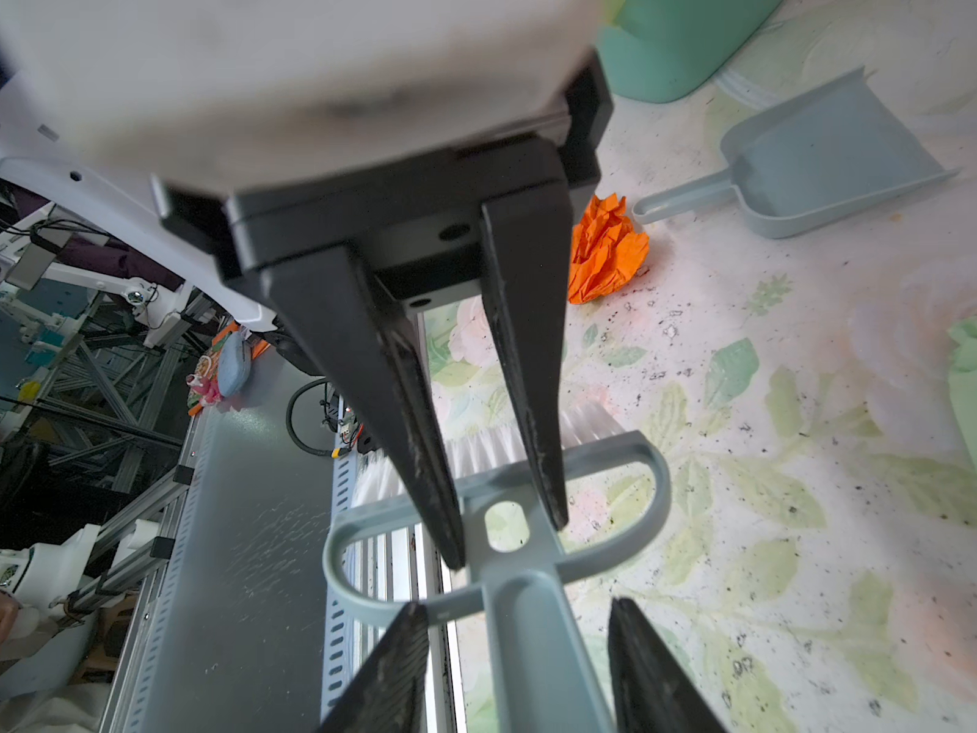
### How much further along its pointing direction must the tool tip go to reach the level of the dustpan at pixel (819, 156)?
0.292 meters.

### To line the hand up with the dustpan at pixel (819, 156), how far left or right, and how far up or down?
Right: 0.236 meters and up: 0.094 meters.

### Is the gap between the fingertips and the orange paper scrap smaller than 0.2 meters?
No.

